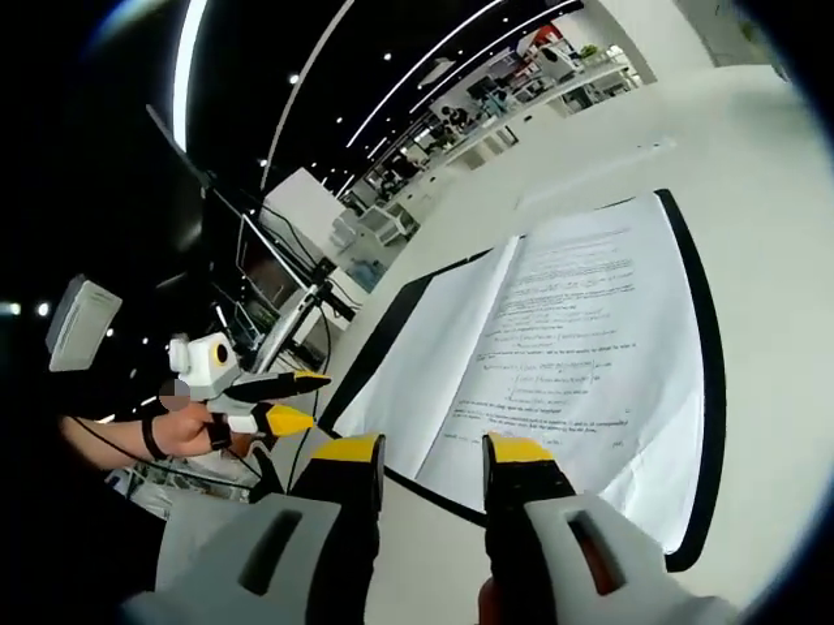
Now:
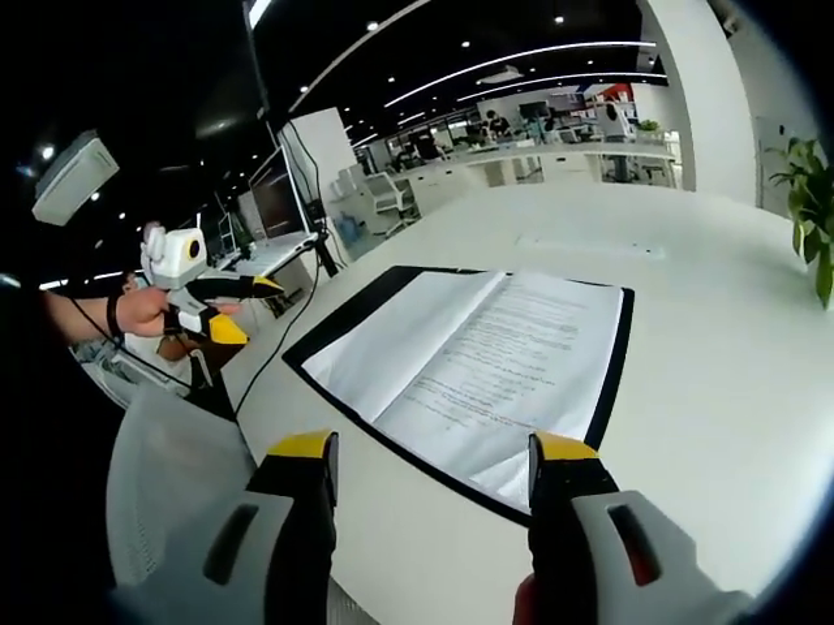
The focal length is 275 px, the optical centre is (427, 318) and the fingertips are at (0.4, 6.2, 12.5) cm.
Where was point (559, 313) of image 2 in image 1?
[598, 250]
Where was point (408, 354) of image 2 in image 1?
[438, 377]
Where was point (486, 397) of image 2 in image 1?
[549, 401]
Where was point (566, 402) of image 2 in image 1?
[659, 364]
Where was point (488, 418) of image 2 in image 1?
[559, 432]
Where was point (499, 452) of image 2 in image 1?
[593, 478]
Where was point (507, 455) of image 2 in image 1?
[605, 479]
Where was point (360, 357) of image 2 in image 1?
[390, 398]
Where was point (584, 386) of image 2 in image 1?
[674, 329]
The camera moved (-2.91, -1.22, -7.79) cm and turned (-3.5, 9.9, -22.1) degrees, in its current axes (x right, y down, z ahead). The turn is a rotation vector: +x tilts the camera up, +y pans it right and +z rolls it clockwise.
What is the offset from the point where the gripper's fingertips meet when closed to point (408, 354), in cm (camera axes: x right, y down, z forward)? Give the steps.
Match in image 1: (438, 377)
Lens distortion: small
With the camera's turn undone = (438, 377) rotated by (3.5, -9.9, 22.1) degrees = (372, 351)
Parallax in x = 372 - 408 = -36 px
Pixels from centre = 372 - 427 = -55 px
Depth = (focal length * move right - pixels from centre * move ahead) / parallax = (275 * (-2.91) - (-55) * (-7.79)) / (-36) = (-800.25 - 428.45) / (-36) = -1228.7 / (-36) = 34.1 cm
Right of the camera = (x - centre x) * depth / focal length = (408 - 427) * 34.1 / 275 = -2.4 cm
Down from the camera = (y - centre y) * depth / focal length = (354 - 318) * 34.1 / 275 = 4.5 cm
From the fingertips = (right, down, depth) - fingertips = (-2.4, 4.5, 34.1) - (0.4, 6.2, 12.5) = (-2.8, -1.7, 21.6) cm
Is that point where the fingertips would close? no
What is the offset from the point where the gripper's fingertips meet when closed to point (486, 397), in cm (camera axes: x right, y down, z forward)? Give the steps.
Match in image 1: (549, 401)
Lens distortion: too large to triangulate
Depth by eye ~ 24.5 cm
Right of the camera ~ 5.5 cm
Down from the camera ~ 7.4 cm
From the fingertips = (right, down, depth) - fingertips = (5.5, 7.4, 24.5) - (0.4, 6.2, 12.5) = (5.1, 1.2, 12.0) cm
Is that point where the fingertips would close? no
